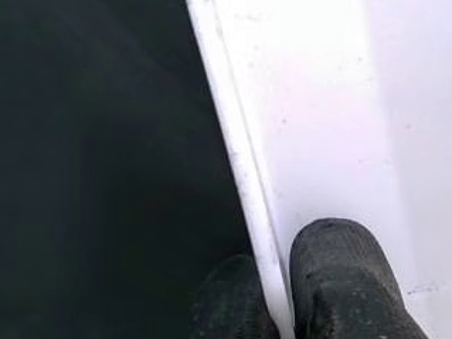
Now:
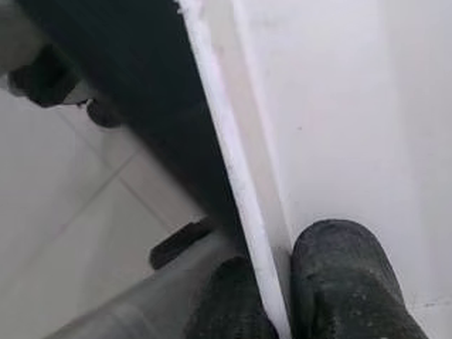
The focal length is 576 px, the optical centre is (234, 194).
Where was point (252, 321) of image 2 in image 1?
on the gripper
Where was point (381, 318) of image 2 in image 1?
on the gripper
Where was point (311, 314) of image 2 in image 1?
on the gripper
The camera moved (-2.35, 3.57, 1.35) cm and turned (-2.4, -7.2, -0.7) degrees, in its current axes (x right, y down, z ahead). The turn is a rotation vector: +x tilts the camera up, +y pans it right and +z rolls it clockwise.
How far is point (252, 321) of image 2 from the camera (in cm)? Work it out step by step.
In image 1: it moves with the camera, so can't triangulate
Estimated depth: about 7.2 cm
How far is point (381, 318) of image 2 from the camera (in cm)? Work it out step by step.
In image 1: it moves with the camera, so can't triangulate
Estimated depth: about 6.7 cm
